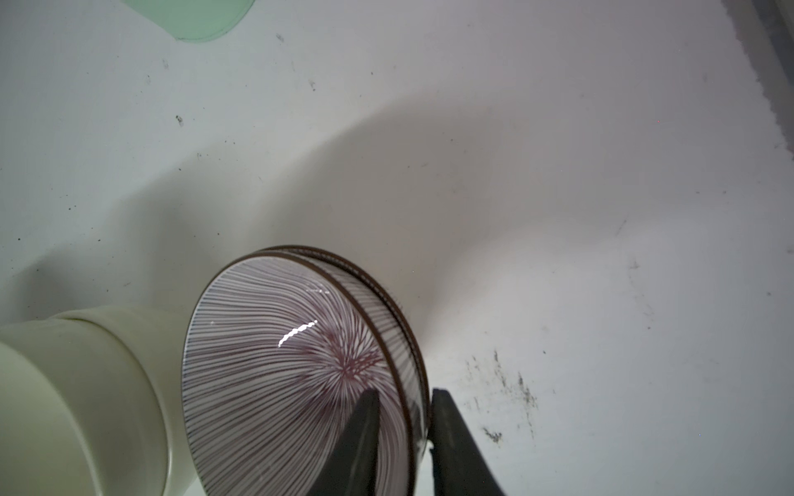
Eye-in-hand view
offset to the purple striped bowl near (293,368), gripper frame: left 5.3 cm / down 2.3 cm / forward 3.4 cm
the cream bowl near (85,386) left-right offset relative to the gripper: left 12.6 cm
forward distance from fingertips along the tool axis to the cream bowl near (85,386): 1.3 cm
